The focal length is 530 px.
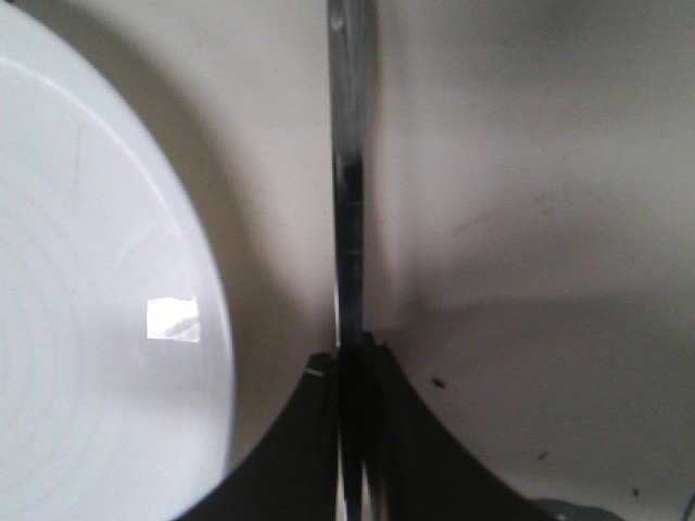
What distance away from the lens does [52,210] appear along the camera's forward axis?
0.132 m

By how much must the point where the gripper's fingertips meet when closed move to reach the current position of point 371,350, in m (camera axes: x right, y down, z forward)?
(0.003, -0.010, 0.001)

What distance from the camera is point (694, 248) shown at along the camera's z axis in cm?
11.7

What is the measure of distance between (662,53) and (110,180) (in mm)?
125

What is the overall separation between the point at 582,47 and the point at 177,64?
9.2cm

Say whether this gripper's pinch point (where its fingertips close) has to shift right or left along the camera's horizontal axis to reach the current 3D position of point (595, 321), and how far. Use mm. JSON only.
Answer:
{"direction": "right", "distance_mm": 54}

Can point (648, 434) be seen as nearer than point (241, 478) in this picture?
No

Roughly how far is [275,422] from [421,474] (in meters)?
0.025

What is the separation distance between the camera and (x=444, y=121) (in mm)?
122

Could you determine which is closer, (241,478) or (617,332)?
(241,478)

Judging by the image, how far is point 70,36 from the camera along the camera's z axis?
0.131 m

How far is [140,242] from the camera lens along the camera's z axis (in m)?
0.127

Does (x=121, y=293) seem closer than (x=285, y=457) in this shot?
No

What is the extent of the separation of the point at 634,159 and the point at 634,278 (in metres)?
0.026

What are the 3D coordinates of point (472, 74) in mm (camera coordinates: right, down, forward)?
(29, -39, 120)

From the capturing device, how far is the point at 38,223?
134 millimetres

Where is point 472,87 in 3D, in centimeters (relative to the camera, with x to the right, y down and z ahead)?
(2.9, -3.6, 12.0)

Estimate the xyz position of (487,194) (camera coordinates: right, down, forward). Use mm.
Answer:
(33, -12, 122)

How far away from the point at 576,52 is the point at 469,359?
2.85 inches

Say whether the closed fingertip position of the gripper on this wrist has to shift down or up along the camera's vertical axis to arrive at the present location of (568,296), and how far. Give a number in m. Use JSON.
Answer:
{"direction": "up", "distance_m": 0.021}

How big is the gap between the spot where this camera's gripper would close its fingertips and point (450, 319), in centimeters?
2.8

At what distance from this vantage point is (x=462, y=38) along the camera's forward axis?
120mm

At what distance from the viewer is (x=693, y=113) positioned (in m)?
0.115

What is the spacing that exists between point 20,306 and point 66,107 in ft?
0.171

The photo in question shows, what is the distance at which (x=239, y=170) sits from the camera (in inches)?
5.09
